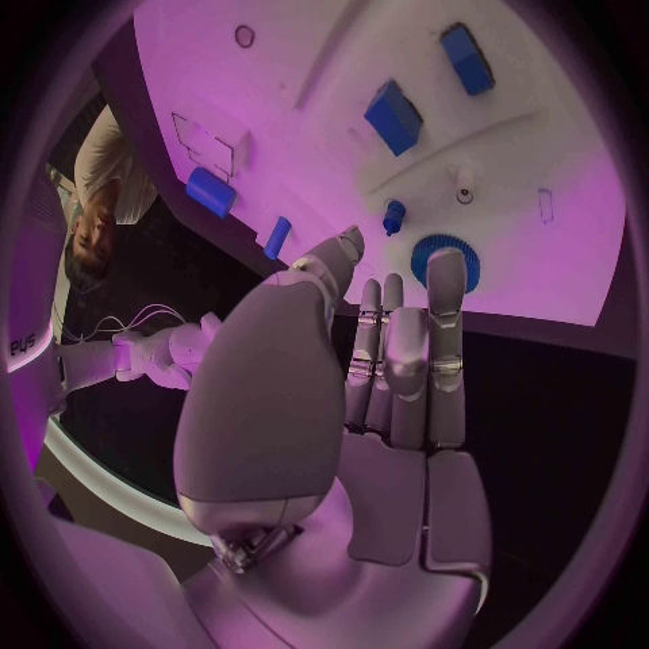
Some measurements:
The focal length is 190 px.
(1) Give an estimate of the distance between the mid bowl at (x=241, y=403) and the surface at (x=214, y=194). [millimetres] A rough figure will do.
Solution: No mid bowl visible.
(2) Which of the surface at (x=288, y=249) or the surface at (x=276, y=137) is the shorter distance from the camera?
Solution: The surface at (x=276, y=137).
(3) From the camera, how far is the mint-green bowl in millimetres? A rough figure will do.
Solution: Not in this picture.
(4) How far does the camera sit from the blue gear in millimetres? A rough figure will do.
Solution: 134 mm.
